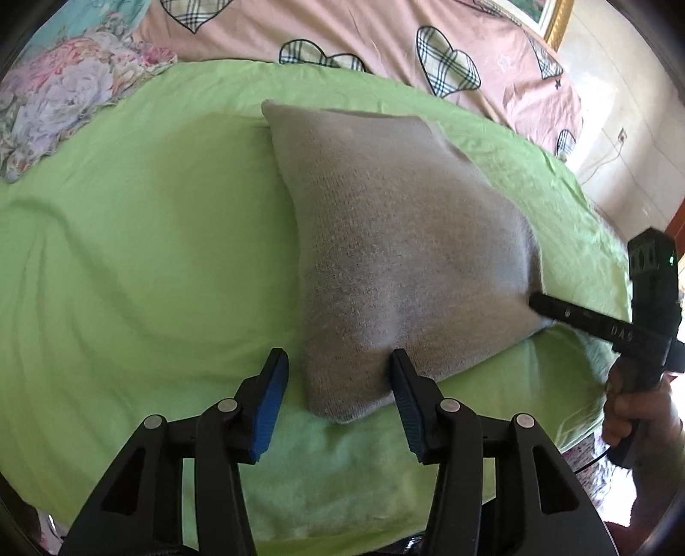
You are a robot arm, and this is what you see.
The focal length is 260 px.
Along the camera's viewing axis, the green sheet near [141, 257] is 126 millimetres out.
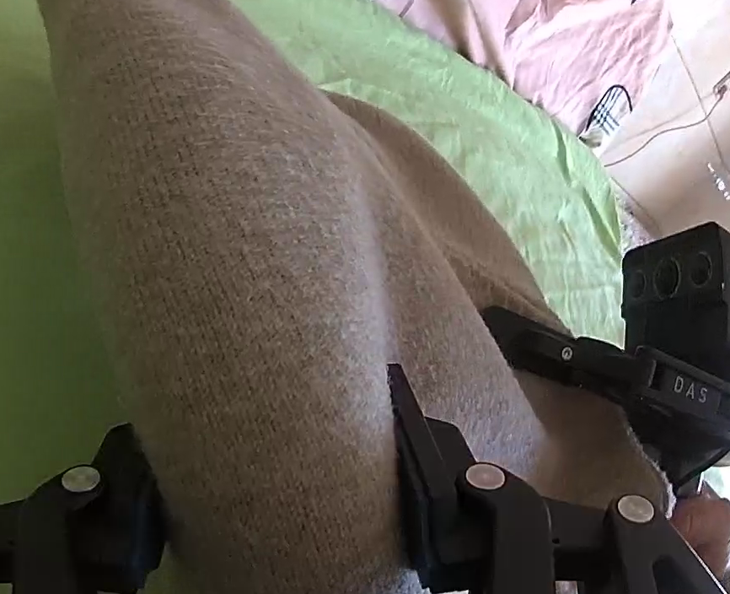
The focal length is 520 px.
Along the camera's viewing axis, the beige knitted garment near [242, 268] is 86 millimetres out.
